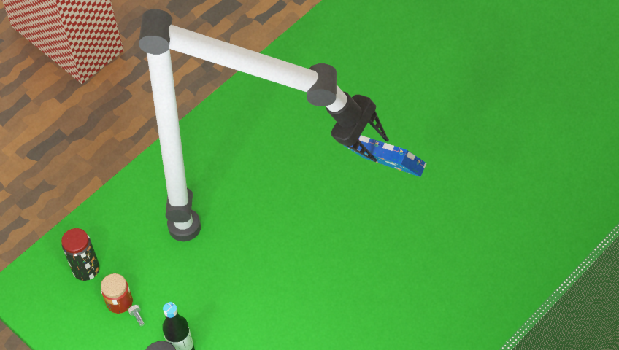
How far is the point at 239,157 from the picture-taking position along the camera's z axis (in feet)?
11.46

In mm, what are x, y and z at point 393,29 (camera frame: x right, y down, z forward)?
(235, -406, 3701)

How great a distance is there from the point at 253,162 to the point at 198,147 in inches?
6.17

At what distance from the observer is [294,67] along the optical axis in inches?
110.42

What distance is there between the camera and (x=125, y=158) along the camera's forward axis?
439.1 centimetres

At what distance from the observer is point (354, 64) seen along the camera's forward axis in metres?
3.64

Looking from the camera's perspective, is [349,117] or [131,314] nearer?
[349,117]

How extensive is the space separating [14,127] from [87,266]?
4.452ft

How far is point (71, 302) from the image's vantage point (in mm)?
3283

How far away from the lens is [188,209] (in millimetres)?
3260

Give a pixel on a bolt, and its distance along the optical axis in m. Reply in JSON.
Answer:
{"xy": [135, 312], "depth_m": 3.239}

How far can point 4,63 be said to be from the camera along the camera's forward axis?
4.63m

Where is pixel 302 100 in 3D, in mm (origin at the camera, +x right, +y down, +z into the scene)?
(-19, -202, 3585)

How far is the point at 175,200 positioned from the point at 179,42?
2.030 feet

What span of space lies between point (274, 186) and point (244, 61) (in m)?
0.73

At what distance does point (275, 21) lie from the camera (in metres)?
4.68

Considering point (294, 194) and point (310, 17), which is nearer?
point (294, 194)

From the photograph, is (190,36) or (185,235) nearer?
(190,36)
